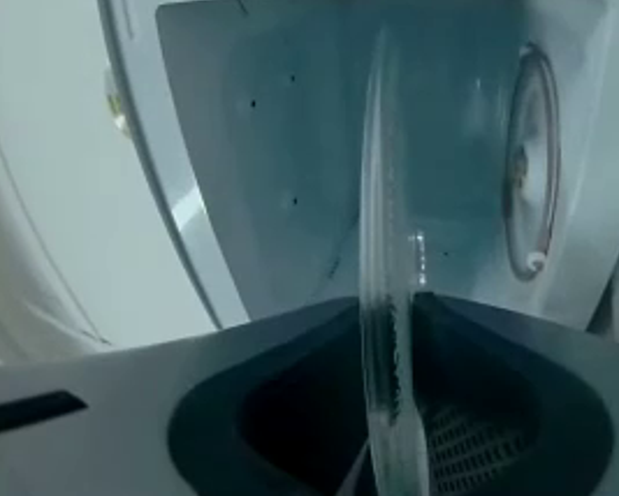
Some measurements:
Depth-wise, of point (x=226, y=158) and point (x=184, y=47), the nearer is point (x=184, y=47).
Depth-wise, of point (x=175, y=5) and point (x=216, y=158), the nearer is point (x=175, y=5).
Depth-wise, of point (x=198, y=232) and point (x=529, y=362), the nearer is point (x=529, y=362).
Relative to the camera, point (x=207, y=26) sits at a depth of 15.2 cm.
The 3D distance between point (x=175, y=5) and point (x=529, y=362) comes to 17.8 cm.
The vector from point (x=216, y=158) to point (x=198, y=232) has a length of 4.3 cm.
